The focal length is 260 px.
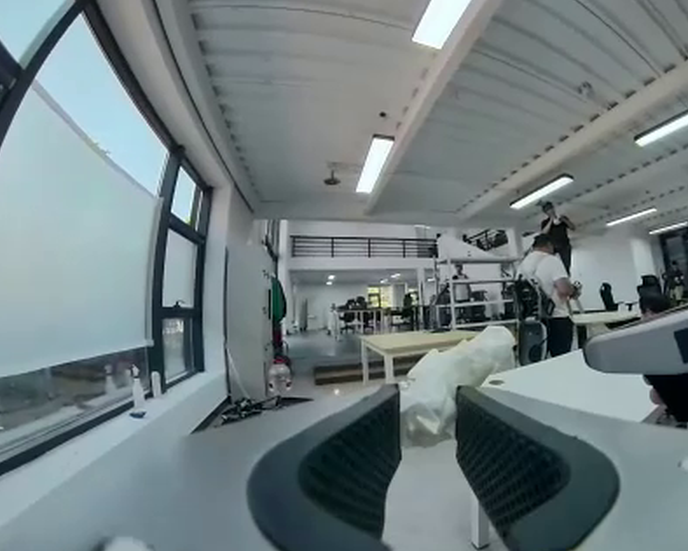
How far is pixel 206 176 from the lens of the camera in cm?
297.2

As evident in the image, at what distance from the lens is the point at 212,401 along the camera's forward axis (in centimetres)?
254.5

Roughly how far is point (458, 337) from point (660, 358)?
228.3 centimetres

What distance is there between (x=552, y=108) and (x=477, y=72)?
37.90 inches

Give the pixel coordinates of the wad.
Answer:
(453, 374)

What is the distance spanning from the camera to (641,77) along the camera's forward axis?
3.076 feet

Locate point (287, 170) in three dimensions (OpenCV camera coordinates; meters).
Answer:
(-0.798, -1.385, 3.456)

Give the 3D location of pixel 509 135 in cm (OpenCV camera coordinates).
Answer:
(174.5, -159.3, 227.9)

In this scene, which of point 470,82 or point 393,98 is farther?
point 393,98

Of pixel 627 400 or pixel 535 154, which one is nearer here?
pixel 627 400

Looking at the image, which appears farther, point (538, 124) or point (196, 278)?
point (196, 278)

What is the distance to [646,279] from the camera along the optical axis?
2.138 metres

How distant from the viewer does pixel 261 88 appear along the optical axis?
1991mm

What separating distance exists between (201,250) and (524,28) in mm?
3722

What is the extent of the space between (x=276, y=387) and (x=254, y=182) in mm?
2761

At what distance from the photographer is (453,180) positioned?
3504mm

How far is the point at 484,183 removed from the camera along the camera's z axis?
11.572ft

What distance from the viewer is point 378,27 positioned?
1.339m
